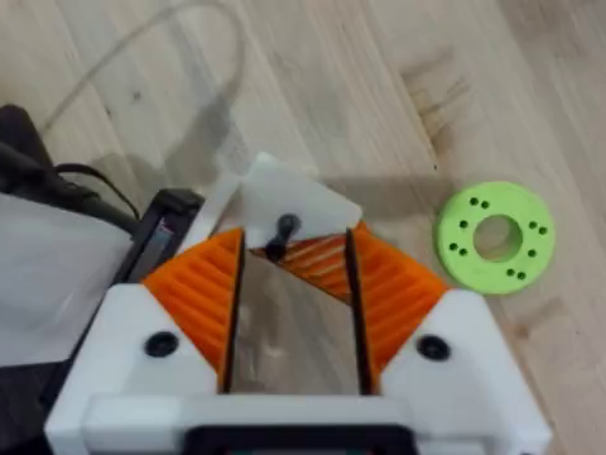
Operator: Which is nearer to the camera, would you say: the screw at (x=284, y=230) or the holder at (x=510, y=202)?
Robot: screw
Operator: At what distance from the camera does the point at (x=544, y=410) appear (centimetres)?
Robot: 39.1
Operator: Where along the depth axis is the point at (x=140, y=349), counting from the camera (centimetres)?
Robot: 11.7
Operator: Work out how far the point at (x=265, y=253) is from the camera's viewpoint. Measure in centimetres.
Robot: 19.8
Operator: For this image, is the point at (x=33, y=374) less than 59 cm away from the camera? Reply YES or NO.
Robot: NO.
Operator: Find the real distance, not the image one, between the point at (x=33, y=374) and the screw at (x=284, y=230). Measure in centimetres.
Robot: 128.1
